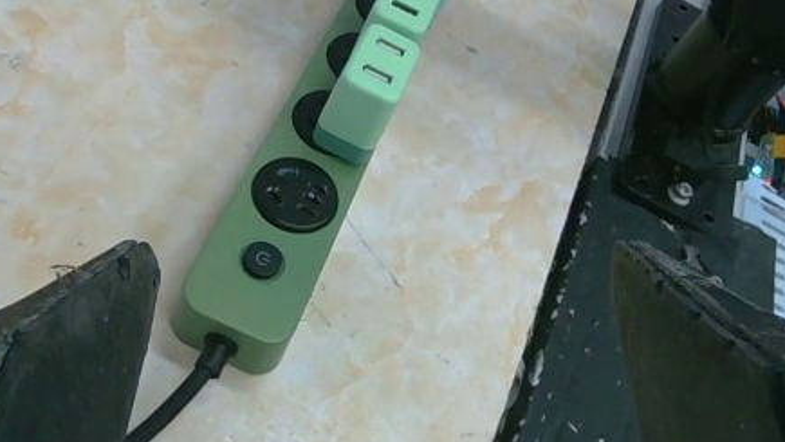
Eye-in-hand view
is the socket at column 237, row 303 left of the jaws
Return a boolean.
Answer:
true
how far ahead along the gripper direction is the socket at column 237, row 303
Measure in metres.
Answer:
0.064 m
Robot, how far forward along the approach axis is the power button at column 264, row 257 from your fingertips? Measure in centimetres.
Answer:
8.4 cm
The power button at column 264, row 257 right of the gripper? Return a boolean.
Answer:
false
